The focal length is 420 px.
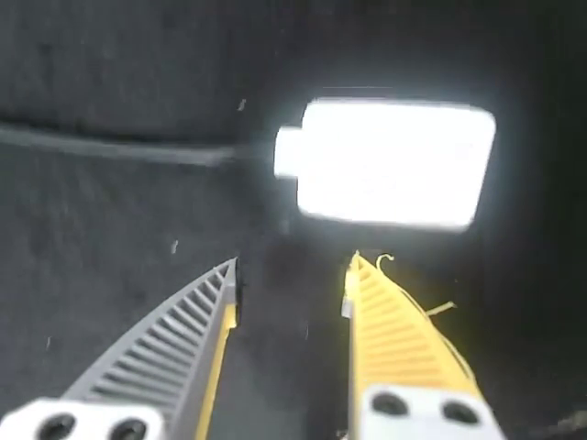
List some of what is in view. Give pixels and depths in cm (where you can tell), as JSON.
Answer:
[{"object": "cord", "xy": [110, 151]}, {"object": "white block", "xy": [390, 164], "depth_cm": 11.0}]

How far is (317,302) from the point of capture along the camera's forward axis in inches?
5.94

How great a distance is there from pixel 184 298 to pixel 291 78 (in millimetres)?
69

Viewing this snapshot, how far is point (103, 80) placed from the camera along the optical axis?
4.84 inches

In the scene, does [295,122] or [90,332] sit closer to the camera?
[295,122]

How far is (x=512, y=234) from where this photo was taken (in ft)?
0.460

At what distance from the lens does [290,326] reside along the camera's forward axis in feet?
0.507

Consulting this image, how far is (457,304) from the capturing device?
150mm

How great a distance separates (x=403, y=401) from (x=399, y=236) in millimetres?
74

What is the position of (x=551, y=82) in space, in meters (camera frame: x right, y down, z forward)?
(0.079, -0.039, 0.123)

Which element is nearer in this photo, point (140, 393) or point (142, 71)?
point (140, 393)

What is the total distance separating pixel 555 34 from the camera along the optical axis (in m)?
0.118

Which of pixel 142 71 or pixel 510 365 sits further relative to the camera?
pixel 510 365

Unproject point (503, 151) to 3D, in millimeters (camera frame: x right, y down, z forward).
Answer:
(69, -19, 130)

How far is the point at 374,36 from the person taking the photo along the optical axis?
11.9 centimetres

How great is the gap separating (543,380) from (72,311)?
0.180 meters

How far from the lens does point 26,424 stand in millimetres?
67

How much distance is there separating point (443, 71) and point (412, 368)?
0.085m
